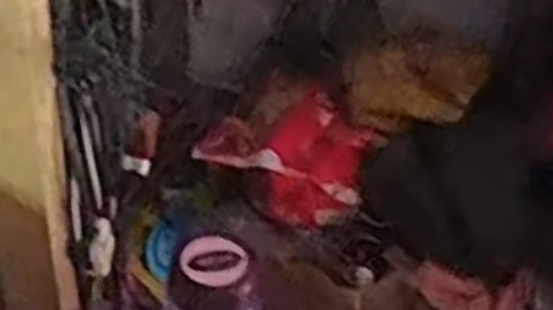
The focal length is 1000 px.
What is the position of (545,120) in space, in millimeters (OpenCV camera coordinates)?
(488, -64, 1863)

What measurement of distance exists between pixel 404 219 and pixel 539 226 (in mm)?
238

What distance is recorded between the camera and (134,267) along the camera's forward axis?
6.806 feet

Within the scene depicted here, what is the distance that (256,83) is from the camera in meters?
2.546

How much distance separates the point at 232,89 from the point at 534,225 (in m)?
0.986

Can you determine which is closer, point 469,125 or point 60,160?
point 60,160

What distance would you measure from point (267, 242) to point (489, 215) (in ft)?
1.542

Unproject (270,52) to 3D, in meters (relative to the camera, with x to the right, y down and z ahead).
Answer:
(-0.014, -0.251, 2.444)

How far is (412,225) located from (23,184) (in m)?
1.210

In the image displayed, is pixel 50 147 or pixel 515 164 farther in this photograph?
pixel 515 164

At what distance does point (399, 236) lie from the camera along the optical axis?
180.0cm

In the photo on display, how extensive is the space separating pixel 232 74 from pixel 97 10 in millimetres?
1817

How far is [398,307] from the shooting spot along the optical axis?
1.874m

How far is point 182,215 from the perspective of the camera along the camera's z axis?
6.802 feet

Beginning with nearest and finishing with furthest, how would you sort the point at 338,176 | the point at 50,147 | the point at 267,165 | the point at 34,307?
1. the point at 50,147
2. the point at 34,307
3. the point at 267,165
4. the point at 338,176

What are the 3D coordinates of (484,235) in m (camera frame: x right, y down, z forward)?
(0.373, 0.144, 1.849)

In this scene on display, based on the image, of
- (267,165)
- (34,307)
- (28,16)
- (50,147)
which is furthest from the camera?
(267,165)

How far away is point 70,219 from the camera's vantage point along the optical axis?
2.522 ft

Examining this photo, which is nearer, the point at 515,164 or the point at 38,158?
the point at 38,158

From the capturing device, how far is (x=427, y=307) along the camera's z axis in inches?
73.24

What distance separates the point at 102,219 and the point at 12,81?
174 millimetres

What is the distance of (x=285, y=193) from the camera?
1716 mm

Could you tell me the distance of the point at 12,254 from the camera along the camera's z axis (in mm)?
826
